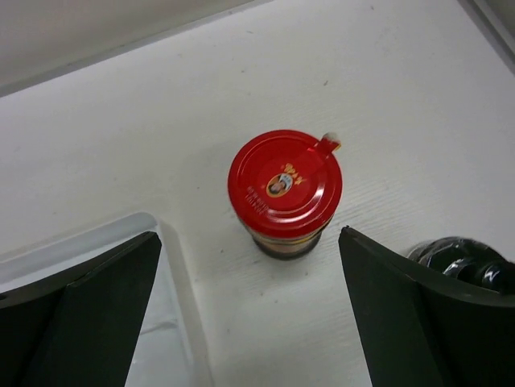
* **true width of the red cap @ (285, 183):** 2.5 in.
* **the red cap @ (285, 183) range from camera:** 7.0 in.
